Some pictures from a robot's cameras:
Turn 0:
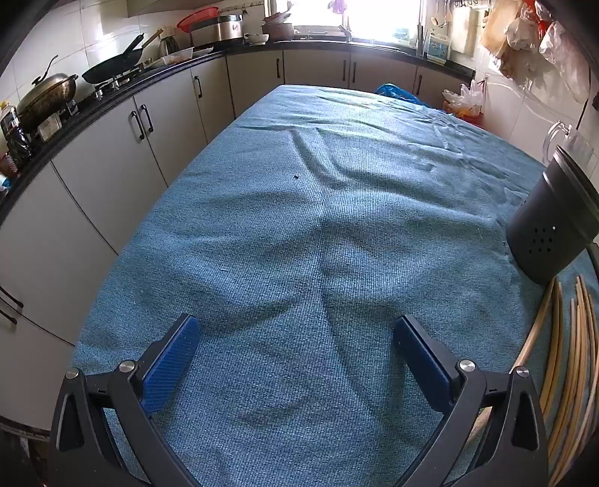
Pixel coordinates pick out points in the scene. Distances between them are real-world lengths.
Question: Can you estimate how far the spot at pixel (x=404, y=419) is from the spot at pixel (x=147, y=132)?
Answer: Around 103.1 cm.

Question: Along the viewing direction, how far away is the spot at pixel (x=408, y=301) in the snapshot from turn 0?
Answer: Around 12.0 cm.

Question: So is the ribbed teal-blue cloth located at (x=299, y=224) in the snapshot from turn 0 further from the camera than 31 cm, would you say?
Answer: No.

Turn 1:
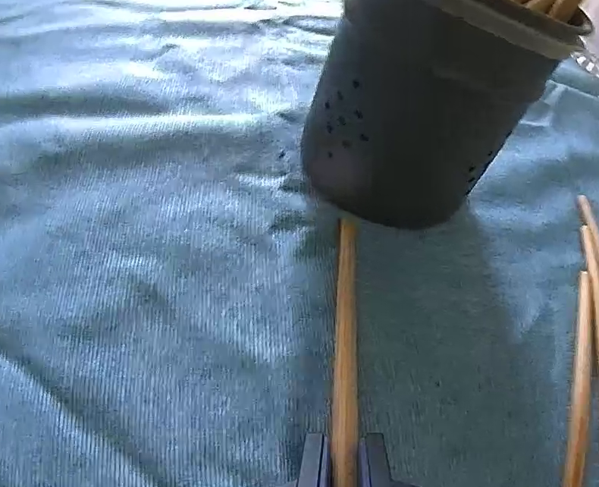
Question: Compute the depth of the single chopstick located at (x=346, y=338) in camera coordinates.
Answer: Around 14.5 cm.

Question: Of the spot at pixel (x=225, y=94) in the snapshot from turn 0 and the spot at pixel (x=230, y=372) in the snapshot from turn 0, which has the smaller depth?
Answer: The spot at pixel (x=230, y=372) in the snapshot from turn 0.

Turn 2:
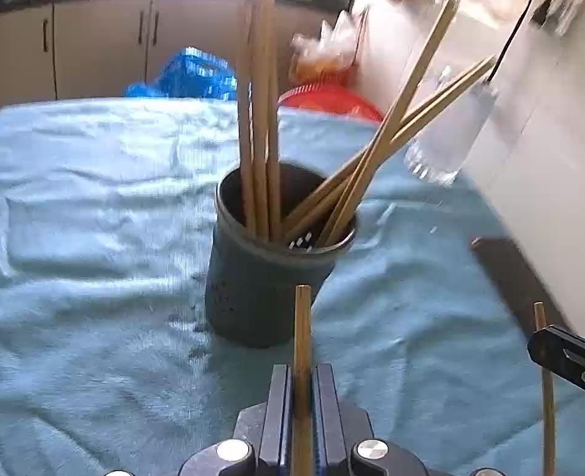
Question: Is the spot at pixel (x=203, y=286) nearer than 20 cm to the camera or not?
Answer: No.

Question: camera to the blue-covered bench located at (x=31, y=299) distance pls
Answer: Around 22.8 cm.

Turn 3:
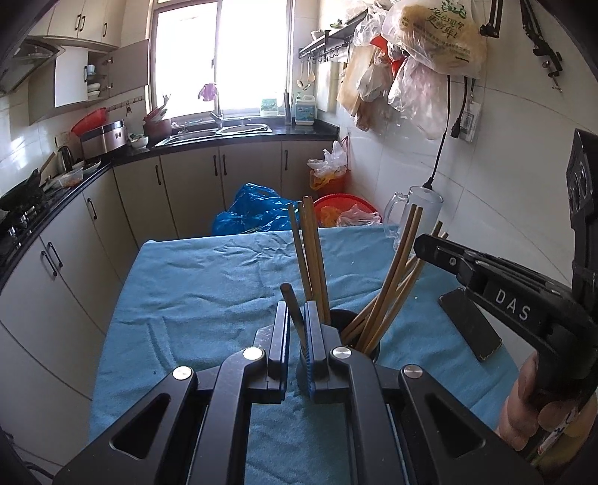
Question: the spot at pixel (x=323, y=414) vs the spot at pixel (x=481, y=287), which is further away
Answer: The spot at pixel (x=323, y=414).

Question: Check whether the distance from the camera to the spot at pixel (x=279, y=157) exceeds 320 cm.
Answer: No.

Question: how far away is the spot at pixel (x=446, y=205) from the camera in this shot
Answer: Around 57.9 cm.

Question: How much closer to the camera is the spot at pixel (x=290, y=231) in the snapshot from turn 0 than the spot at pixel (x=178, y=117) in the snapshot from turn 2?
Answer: 30.8 cm.

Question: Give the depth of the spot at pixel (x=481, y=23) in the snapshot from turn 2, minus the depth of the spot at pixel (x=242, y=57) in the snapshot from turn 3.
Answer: -67.8 cm.

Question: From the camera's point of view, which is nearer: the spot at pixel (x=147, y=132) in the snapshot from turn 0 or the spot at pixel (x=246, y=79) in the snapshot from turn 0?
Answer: The spot at pixel (x=147, y=132) in the snapshot from turn 0.

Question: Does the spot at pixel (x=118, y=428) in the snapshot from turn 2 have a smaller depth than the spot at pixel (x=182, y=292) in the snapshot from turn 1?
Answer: No.

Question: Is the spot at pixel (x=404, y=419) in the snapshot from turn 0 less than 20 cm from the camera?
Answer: Yes.

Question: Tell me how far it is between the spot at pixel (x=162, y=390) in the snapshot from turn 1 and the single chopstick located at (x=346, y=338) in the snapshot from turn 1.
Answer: Around 6.0 cm.

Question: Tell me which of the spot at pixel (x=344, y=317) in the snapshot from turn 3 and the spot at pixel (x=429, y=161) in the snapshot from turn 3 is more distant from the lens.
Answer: The spot at pixel (x=429, y=161) in the snapshot from turn 3.

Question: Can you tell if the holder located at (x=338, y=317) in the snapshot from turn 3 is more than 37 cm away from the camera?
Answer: No.

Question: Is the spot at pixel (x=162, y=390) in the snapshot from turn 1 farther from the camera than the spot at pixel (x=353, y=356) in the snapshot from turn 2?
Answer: No.

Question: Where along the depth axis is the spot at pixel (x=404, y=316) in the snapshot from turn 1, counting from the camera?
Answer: Around 15.6 cm.

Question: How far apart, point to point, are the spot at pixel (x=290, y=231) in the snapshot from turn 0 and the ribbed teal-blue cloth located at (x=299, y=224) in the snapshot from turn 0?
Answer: Around 0.8 cm.

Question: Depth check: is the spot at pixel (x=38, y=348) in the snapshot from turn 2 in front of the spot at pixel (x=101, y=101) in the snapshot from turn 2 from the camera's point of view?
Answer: Yes.

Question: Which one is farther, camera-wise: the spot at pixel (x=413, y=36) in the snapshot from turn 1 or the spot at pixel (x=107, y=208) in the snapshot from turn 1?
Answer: The spot at pixel (x=107, y=208) in the snapshot from turn 1.

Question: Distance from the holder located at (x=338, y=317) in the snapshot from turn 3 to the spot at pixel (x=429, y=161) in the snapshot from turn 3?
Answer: Around 64.0 cm.

